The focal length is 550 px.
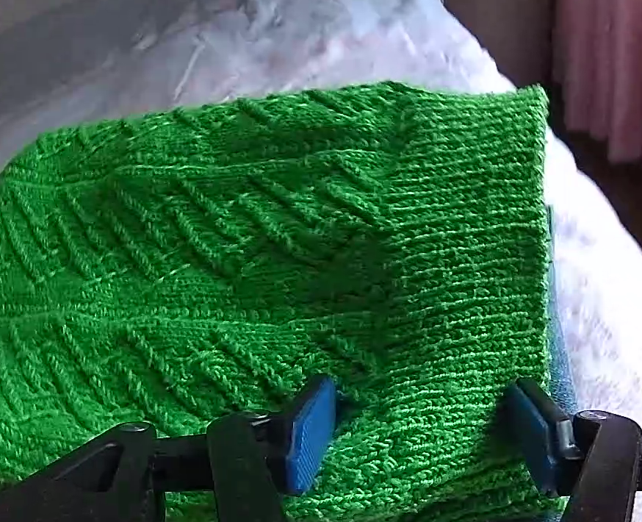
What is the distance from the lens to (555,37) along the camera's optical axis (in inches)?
48.56

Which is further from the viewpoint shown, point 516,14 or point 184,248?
point 516,14

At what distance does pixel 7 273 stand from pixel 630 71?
110.4 cm

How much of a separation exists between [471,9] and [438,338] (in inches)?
48.58

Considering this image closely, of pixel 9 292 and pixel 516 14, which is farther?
pixel 516 14

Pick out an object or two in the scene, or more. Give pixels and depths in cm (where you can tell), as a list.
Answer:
- blue garment [562,370]
- green knitted sweater [264,281]: 18.4 cm

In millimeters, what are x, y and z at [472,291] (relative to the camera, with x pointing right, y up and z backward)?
(42, -9, -151)

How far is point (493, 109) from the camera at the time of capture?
185 mm

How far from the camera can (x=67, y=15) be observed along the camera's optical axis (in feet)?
3.20

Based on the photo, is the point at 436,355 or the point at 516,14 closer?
the point at 436,355

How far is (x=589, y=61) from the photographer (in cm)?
106.1

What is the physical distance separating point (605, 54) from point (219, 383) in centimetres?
112.9

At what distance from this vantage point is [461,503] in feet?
0.38

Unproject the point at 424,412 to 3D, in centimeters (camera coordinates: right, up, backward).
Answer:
(2.5, -3.8, -13.2)

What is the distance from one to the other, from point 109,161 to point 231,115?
66 millimetres

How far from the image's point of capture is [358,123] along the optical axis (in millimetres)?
203

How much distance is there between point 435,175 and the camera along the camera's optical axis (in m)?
0.17

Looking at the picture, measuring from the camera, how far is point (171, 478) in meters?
0.09
